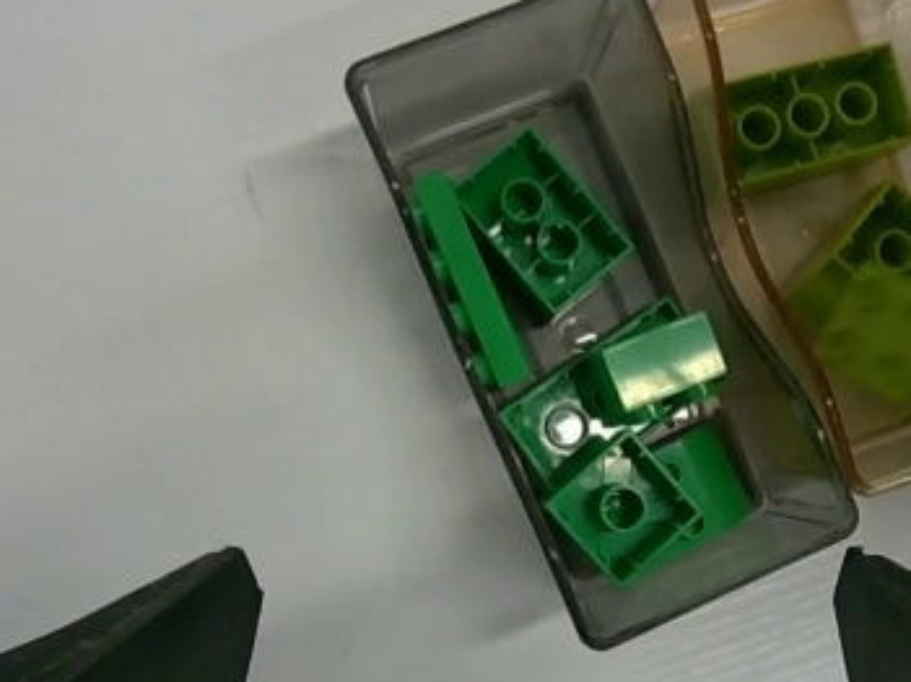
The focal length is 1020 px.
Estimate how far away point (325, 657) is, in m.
0.31
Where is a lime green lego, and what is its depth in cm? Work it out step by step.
Pixel: (805, 120)
Edge pixels: (736, 138), (907, 96)
Size in the image = √((907 - 736)² + (138 - 96)²) = 176 px
Physical size ≈ 5.4 cm
Depth = focal length · physical size / size in the image = 1020 · 5.4 / 176 = 31.3 cm
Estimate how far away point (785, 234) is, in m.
0.33
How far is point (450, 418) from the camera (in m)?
0.32
